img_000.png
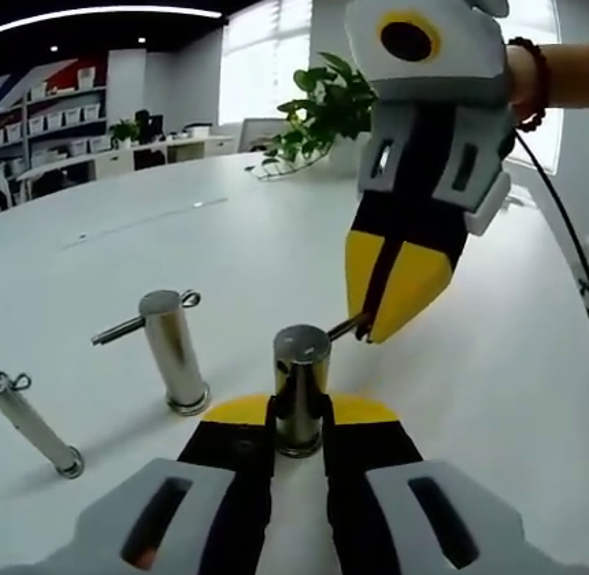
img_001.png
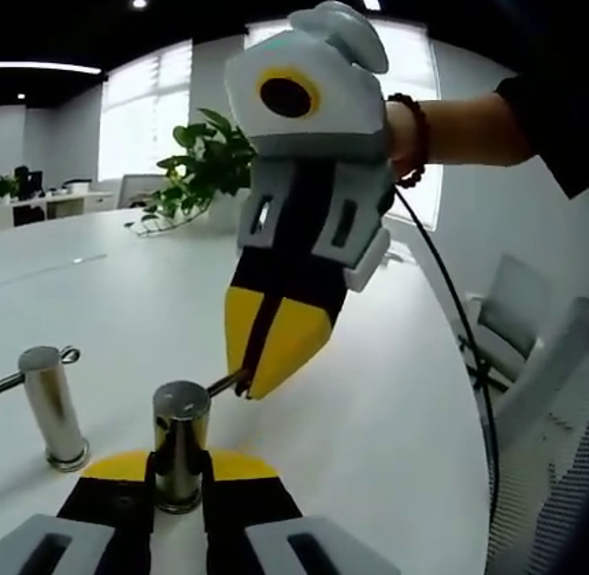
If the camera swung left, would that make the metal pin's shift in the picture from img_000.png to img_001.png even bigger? No.
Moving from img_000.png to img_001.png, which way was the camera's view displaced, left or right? Right.
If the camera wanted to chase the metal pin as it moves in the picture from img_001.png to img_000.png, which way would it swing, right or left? Right.
